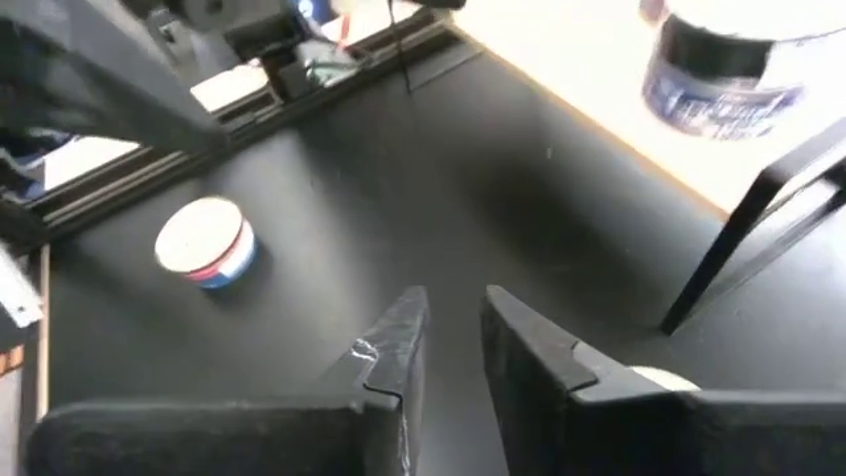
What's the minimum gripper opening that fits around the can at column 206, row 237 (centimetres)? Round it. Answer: About 9 cm.
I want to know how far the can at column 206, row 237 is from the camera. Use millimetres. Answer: Approximately 415 mm.
